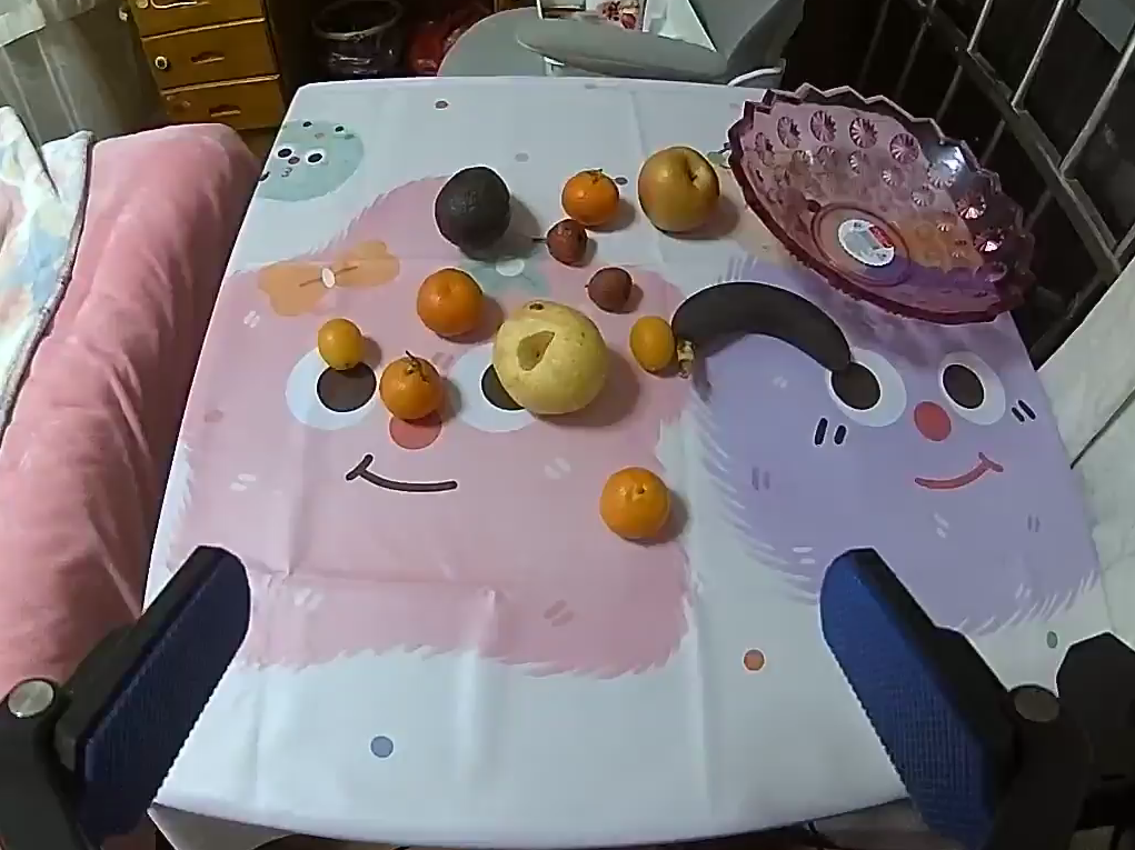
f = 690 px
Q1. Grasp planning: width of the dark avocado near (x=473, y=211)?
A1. Approximately 5.9 cm.

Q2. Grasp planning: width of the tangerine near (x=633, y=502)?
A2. Approximately 4.1 cm.

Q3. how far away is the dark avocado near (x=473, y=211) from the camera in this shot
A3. Approximately 48.3 cm.

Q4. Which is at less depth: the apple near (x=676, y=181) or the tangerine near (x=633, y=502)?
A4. The tangerine.

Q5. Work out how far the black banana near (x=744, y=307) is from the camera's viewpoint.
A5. Approximately 46.6 cm.

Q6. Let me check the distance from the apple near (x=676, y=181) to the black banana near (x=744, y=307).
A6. Approximately 11.0 cm.

